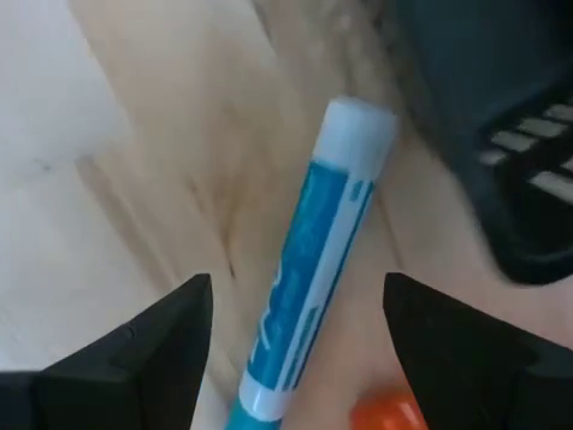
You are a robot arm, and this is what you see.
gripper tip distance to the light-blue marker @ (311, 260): 1.0 cm.
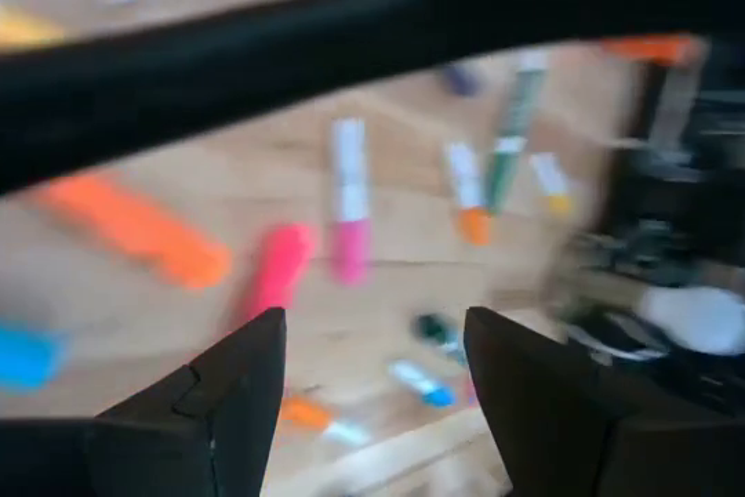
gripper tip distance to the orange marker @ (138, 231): 9.6 cm.
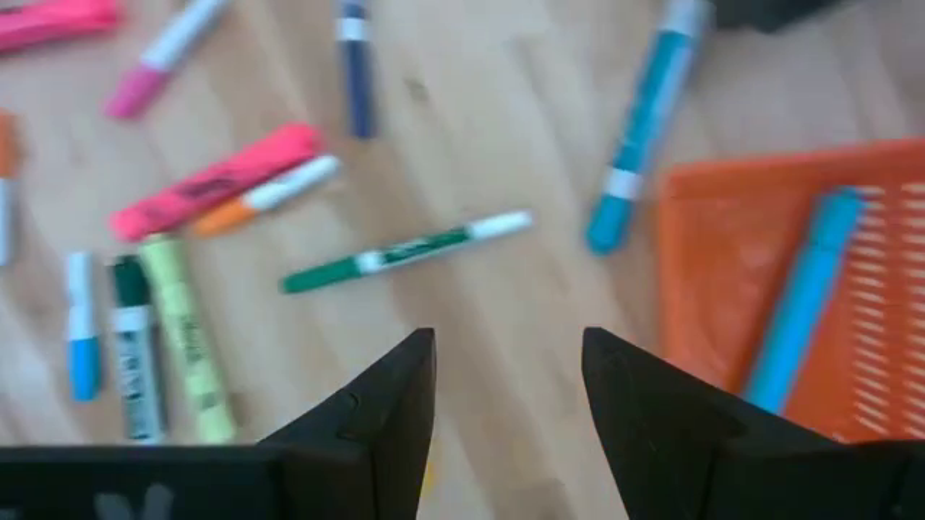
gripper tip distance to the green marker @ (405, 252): 14.3 cm.
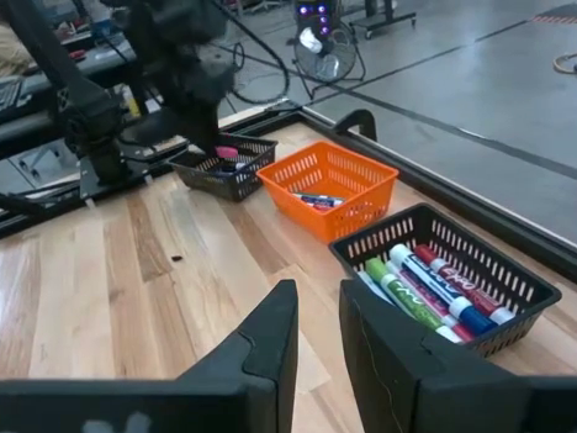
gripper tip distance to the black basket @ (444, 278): 28.7 cm.
